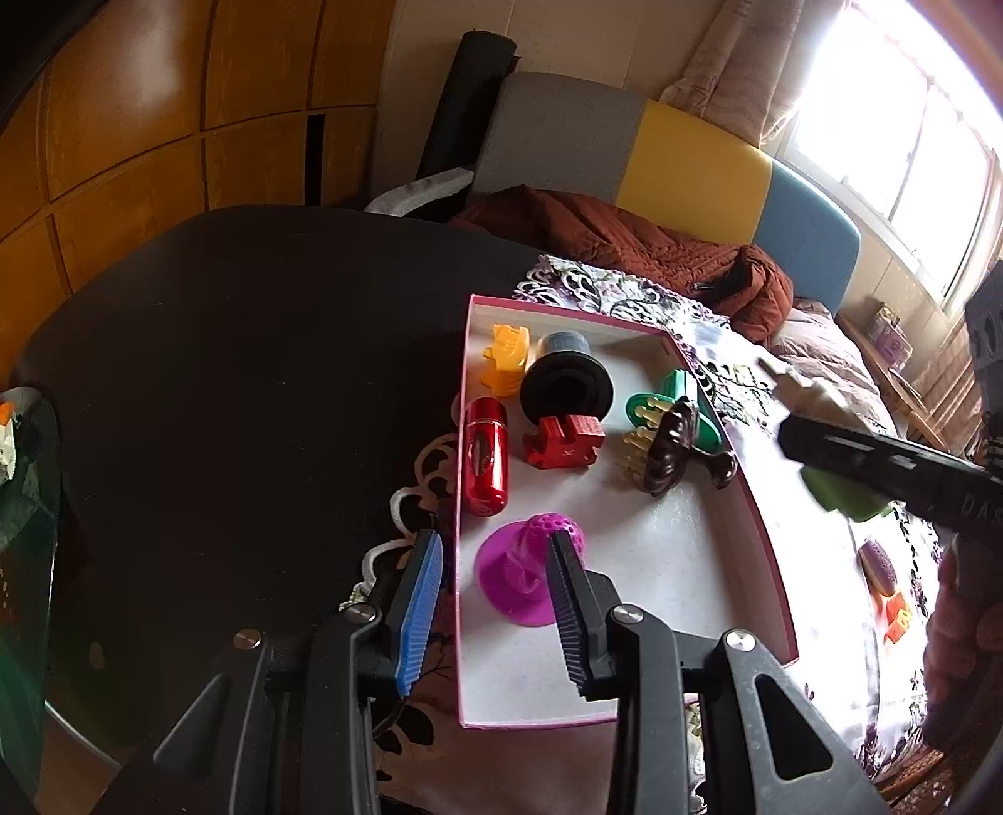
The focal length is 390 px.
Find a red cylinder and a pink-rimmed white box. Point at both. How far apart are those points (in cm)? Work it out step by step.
Red cylinder: pixel (486, 434), depth: about 21.1 cm
Pink-rimmed white box: pixel (691, 555), depth: about 20.6 cm
Offset across the image: about 14.5 cm
Depth offset = 21.1 - 20.6 = 0.5 cm
Straight-line distance = sqrt(offset across the image^2 + depth offset^2) = sqrt(14.5^2 + 0.5^2) = 14.5 cm
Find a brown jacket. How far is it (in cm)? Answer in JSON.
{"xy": [736, 281], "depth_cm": 61.6}
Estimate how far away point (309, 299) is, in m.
0.316
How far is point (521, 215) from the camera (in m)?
0.711
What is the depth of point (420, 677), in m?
0.144
